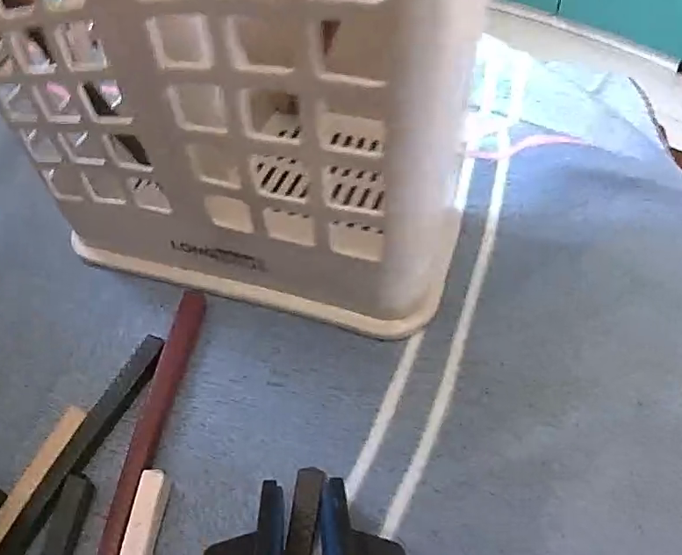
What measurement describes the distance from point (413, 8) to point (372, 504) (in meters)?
0.12

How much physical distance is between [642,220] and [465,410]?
0.379 feet

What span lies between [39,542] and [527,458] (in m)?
0.14

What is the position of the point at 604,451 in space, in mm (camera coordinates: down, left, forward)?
(48, -79, 141)

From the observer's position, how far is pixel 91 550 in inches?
4.73

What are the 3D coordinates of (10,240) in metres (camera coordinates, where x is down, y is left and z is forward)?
(-0.019, 0.130, 0.187)

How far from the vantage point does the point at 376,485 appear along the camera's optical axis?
0.14 meters

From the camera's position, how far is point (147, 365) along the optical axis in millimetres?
153

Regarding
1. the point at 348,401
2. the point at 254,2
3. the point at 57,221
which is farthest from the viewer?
the point at 57,221

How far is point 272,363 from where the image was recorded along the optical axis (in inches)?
6.14

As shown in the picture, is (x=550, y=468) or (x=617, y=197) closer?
(x=550, y=468)

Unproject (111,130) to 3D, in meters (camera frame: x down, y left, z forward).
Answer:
(-0.039, 0.057, 0.127)

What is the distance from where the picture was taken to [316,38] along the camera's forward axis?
98 mm

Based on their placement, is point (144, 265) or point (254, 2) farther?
point (144, 265)

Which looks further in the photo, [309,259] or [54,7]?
[309,259]

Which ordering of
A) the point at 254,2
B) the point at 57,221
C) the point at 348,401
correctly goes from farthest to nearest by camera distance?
the point at 57,221
the point at 348,401
the point at 254,2

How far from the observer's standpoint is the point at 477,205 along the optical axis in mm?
196

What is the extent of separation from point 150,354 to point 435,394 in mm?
86

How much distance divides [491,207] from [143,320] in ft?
0.42

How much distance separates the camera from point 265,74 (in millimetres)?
107

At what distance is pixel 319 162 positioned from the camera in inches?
4.81

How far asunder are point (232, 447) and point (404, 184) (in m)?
0.08

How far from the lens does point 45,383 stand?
0.493 feet
